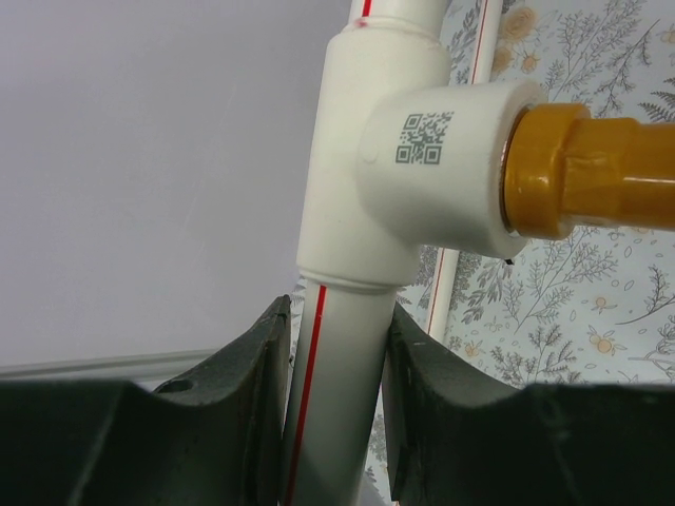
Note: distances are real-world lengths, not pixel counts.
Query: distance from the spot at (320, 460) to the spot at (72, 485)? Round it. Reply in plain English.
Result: Estimated: 9 cm.
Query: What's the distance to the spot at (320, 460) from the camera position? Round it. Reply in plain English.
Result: 11 cm or so.
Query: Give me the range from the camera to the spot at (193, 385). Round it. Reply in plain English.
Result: The spot at (193, 385) sits about 7 cm away.
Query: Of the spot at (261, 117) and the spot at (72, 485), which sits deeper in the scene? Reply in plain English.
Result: The spot at (261, 117) is farther.
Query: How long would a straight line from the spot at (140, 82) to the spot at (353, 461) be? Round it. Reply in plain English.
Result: approx 44 cm
